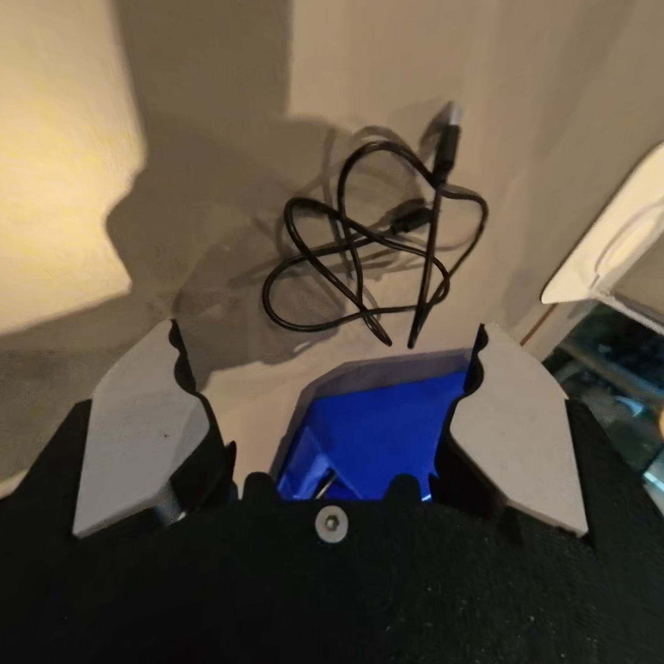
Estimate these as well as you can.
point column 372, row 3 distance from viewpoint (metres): 0.10
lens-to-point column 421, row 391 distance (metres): 0.30
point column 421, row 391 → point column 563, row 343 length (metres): 3.72
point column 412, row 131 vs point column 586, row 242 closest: point column 412, row 131
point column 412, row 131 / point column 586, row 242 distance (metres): 0.28
